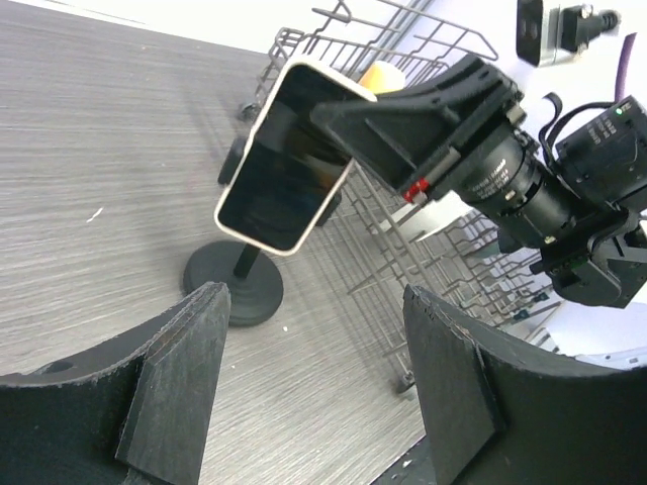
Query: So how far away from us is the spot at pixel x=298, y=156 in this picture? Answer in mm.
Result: 289 millimetres.
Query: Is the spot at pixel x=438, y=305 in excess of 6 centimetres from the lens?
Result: Yes.
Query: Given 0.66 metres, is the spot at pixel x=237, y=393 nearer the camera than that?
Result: Yes.
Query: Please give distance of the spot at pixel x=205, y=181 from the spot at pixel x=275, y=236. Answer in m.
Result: 0.228 metres.
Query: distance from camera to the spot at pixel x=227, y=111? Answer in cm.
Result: 60.9 centimetres.
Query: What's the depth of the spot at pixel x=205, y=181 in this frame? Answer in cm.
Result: 51.5 centimetres.
